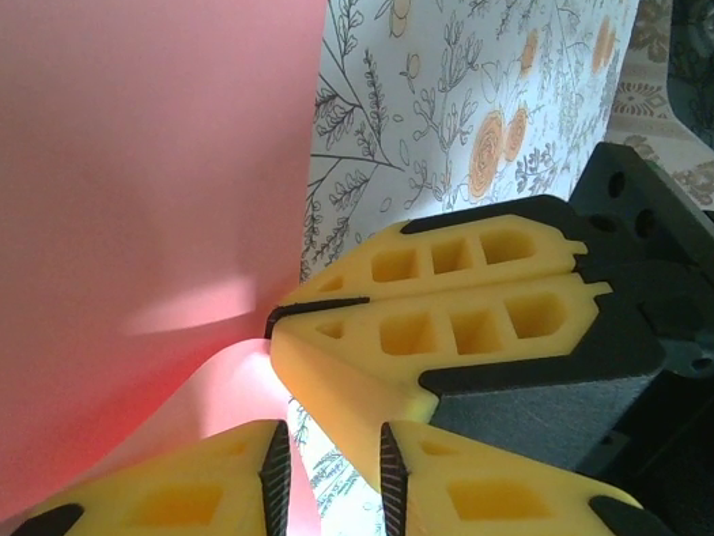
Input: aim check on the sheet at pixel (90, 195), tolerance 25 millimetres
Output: Nope
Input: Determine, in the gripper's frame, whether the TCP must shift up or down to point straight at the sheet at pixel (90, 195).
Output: up
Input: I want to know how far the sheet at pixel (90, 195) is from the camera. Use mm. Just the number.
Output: 81
